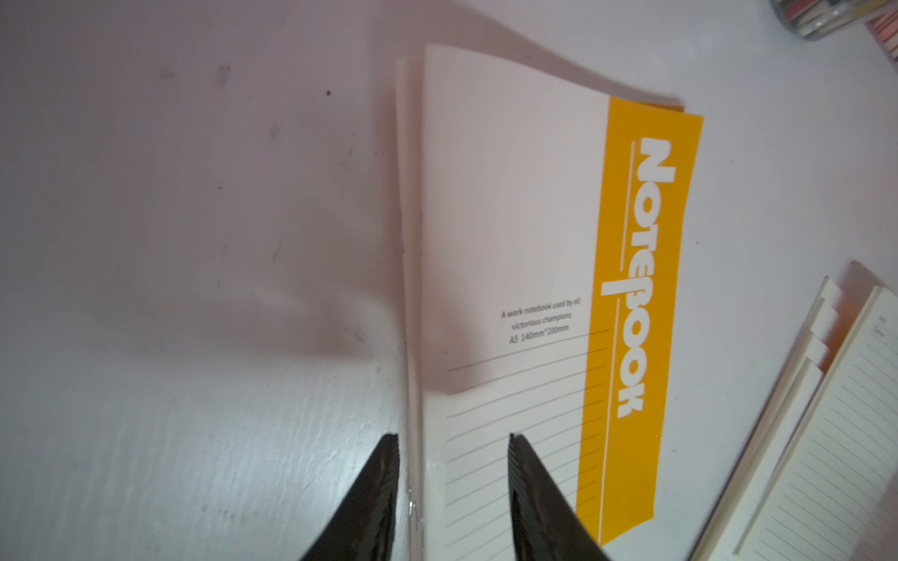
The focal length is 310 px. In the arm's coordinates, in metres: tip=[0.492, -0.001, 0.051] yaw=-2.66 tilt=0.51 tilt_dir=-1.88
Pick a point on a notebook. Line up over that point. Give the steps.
Notebook: at (547, 172)
Spot straight below the gripper: (425, 409)
Error right in the image ≈ 0.050 m
Error up in the image ≈ 0.085 m
Image right, in the arm's axes = (cos(yaw), sin(yaw)) = (cos(-2.66), sin(-2.66)) = (-0.886, -0.463)
Image up, in the arm's axes = (-sin(yaw), cos(yaw)) = (0.463, -0.886)
Move = error right × image right + error up × image up = 0.050 × (-0.886, -0.463) + 0.085 × (0.463, -0.886) = (-0.005, -0.098) m
New position = tip + move = (0.492, -0.001) + (-0.005, -0.098) = (0.487, -0.099) m
Distance to move = √((-0.005)² + (-0.098)²) = 0.098 m
Lined up to begin with (within 0.02 m)? 0.098 ≥ 0.02, so no
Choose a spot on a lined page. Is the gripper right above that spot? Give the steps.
Lined page: at (812, 511)
Spot straight below the gripper: (425, 409)
Error right in the image ≈ 0.320 m
Error up in the image ≈ -0.146 m
Image right, in the arm's axes = (cos(yaw), sin(yaw)) = (cos(-2.66), sin(-2.66)) = (-0.886, -0.463)
Image up, in the arm's axes = (-sin(yaw), cos(yaw)) = (0.463, -0.886)
Move = error right × image right + error up × image up = 0.320 × (-0.886, -0.463) + (-0.146) × (0.463, -0.886) = (-0.351, -0.019) m
New position = tip + move = (0.492, -0.001) + (-0.351, -0.019) = (0.141, -0.020) m
Distance to move = √((-0.351)² + (-0.019)²) = 0.352 m
Lined up (within 0.02 m)? 0.352 ≥ 0.02, so no
